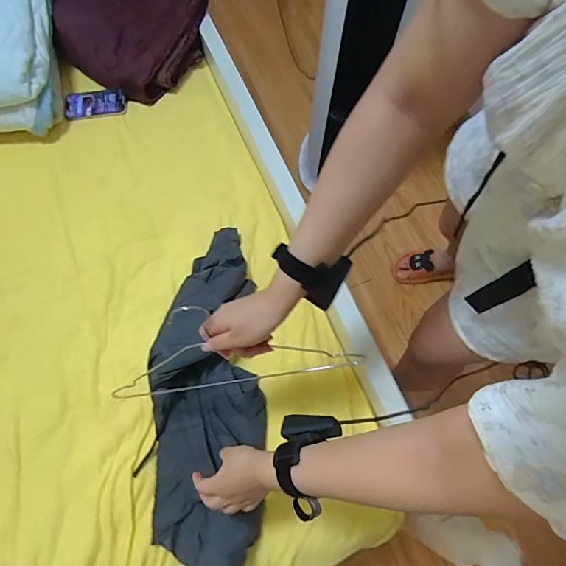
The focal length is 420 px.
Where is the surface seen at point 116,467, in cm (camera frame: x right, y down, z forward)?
(-29.7, 33.1, 72.8)

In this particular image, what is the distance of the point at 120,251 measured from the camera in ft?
2.929

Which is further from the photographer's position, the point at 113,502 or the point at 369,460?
the point at 113,502

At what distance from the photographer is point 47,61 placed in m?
0.911

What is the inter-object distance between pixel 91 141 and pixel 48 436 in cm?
65.3

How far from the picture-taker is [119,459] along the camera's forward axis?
28.88 inches

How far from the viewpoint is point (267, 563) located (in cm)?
70.2

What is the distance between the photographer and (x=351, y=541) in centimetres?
70.4

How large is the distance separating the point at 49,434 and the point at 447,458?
0.695 meters

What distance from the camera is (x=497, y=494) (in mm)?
292

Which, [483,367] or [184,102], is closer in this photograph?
[483,367]

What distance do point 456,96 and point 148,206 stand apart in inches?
27.86

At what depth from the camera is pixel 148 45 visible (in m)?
1.033

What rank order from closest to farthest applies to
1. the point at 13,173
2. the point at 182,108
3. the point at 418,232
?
the point at 13,173 < the point at 182,108 < the point at 418,232

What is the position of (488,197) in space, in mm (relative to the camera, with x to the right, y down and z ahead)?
(272, -112, 574)

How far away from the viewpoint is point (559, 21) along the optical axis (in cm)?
24.2

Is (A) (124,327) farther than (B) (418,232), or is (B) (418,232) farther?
(B) (418,232)

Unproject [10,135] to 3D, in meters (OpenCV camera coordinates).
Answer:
(-0.642, -0.344, 0.975)

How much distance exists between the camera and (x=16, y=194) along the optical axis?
932 millimetres

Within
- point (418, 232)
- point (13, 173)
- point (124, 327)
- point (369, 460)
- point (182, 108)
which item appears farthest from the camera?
point (418, 232)

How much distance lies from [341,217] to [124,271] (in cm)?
59.0

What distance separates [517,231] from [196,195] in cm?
65.6

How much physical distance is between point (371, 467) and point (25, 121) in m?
0.995
